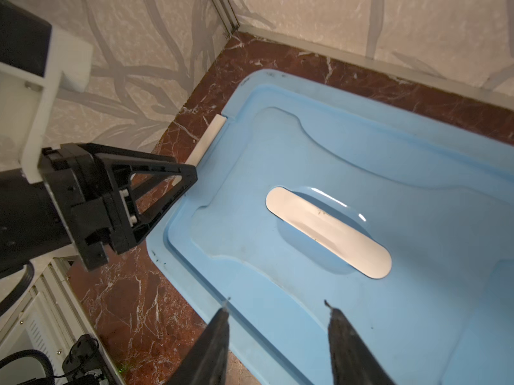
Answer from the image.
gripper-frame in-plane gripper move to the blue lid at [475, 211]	right: 14.6 cm; up: 0.6 cm
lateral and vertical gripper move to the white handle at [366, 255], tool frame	right: 7.1 cm; down: 2.8 cm
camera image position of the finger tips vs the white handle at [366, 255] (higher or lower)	lower
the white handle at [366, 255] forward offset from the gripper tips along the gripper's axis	6.7 cm
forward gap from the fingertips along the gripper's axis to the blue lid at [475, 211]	7.1 cm
